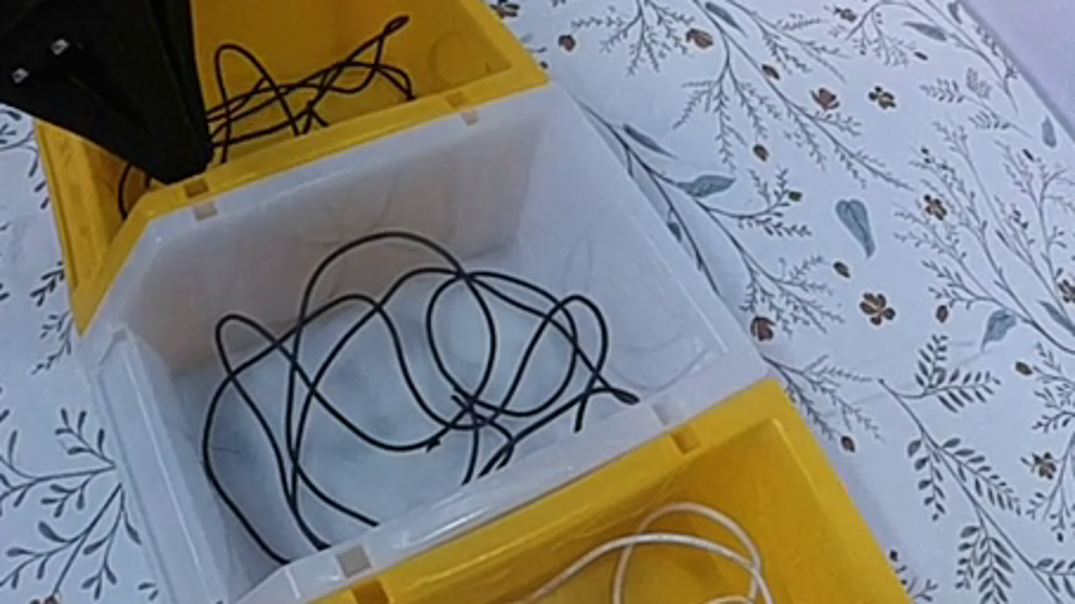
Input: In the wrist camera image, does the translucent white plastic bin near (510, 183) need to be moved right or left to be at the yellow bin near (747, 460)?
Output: right
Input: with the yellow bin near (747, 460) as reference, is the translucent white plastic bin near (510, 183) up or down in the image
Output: up
